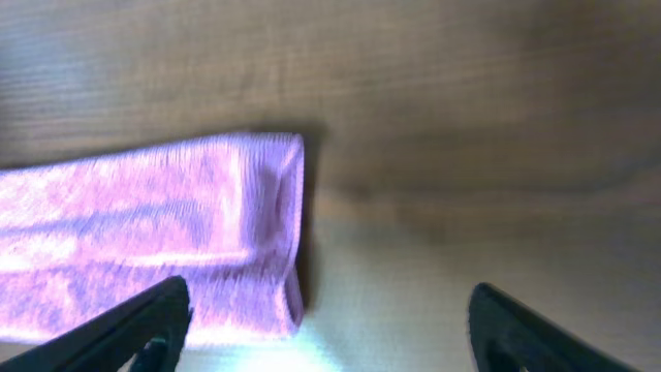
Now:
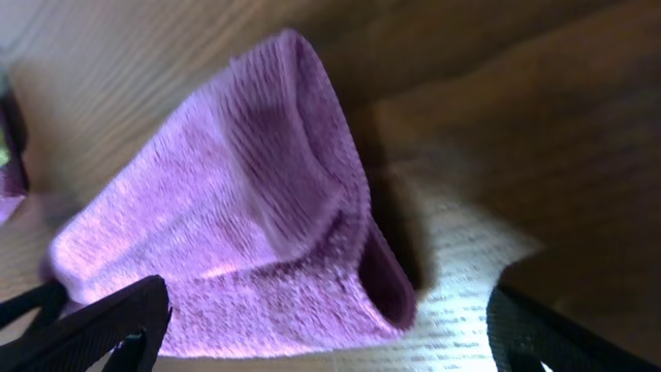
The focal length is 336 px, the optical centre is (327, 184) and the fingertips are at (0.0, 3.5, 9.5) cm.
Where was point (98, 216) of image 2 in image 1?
[45, 182]
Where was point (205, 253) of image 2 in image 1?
[162, 239]
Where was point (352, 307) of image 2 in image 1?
[277, 305]
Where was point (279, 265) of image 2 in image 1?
[222, 265]
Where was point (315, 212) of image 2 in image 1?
[265, 238]
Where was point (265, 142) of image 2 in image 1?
[262, 190]
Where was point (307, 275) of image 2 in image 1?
[248, 277]
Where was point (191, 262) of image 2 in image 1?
[144, 243]
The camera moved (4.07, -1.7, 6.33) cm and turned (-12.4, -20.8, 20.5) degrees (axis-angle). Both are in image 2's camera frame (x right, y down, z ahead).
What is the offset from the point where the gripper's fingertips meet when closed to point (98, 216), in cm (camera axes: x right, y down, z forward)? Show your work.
In image 1: (45, 182)
Lens distortion: small
Without the rotation = (45, 182) rotated by (12.4, 20.8, -20.5) degrees = (210, 178)
Shift in x = 210 - 98 = 112 px
Pixels from centre = 210 - 327 = -117 px
Depth = (focal length * move right - pixels from centre * move ahead) / shift = (336 * 4.07 - (-117) * 6.33) / 112 = (1367.52 - (-740.61)) / 112 = 2108.13 / 112 = 18.8 cm
Right of the camera = (x - centre x) * depth / focal length = (98 - 327) * 18.8 / 336 = -12.8 cm
Down from the camera = (y - centre y) * depth / focal length = (216 - 184) * 18.8 / 336 = 1.8 cm
Offset = (right, down, depth) - fingertips = (-12.8, 1.8, 18.8) - (0.0, 3.5, 9.5) = (-12.8, -1.7, 9.3) cm
Between the fingers? no
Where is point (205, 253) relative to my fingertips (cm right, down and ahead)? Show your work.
In image 1: (162, 239)
Lens distortion: small
Without the rotation = (162, 239) rotated by (12.4, 20.8, -20.5) degrees = (309, 193)
Shift in x = 309 - 205 = 104 px
Pixels from centre = 309 - 327 = -18 px
Depth = (focal length * move right - pixels from centre * move ahead) / shift = (336 * 4.07 - (-18) * 6.33) / 104 = (1367.52 - (-113.94)) / 104 = 1481.46 / 104 = 14.2 cm
Right of the camera = (x - centre x) * depth / focal length = (205 - 327) * 14.2 / 336 = -5.2 cm
Down from the camera = (y - centre y) * depth / focal length = (253 - 184) * 14.2 / 336 = 2.9 cm
Offset = (right, down, depth) - fingertips = (-5.2, 2.9, 14.2) - (0.0, 3.5, 9.5) = (-5.2, -0.6, 4.7) cm
Between the fingers? no
